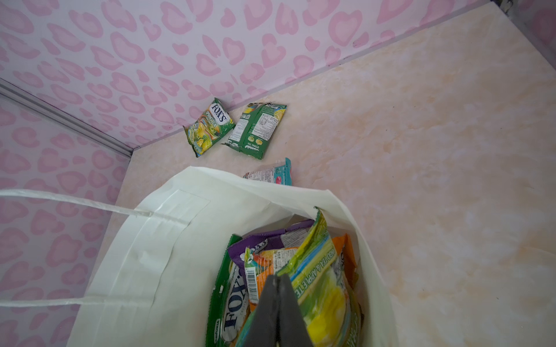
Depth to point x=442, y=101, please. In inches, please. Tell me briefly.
The estimated depth of point x=442, y=101 from the camera is 13.5 in.
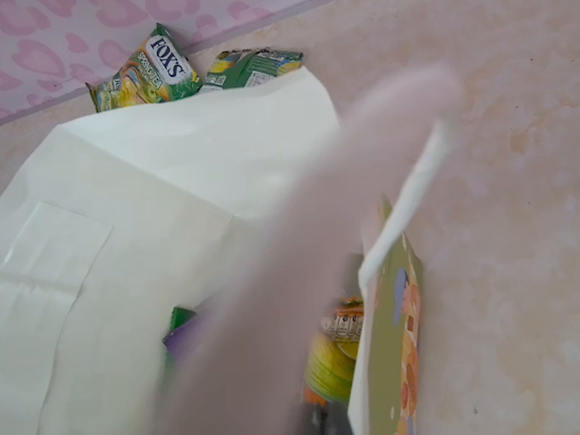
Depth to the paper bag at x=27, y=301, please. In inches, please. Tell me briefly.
The estimated depth of the paper bag at x=27, y=301 from the camera is 7.8 in.
